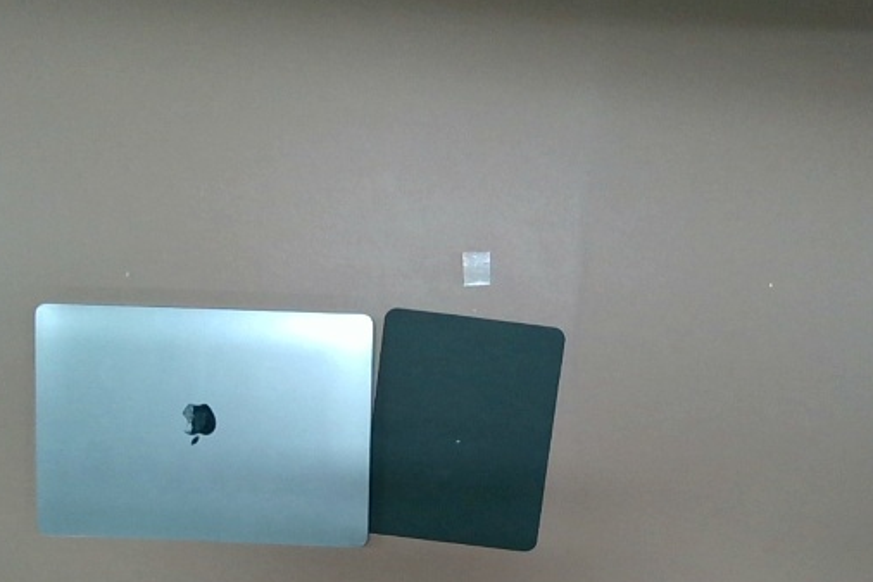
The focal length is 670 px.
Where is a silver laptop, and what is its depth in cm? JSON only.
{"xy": [190, 423], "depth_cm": 59.7}
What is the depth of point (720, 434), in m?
0.611
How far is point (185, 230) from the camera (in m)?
0.598
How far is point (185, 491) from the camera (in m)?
0.605
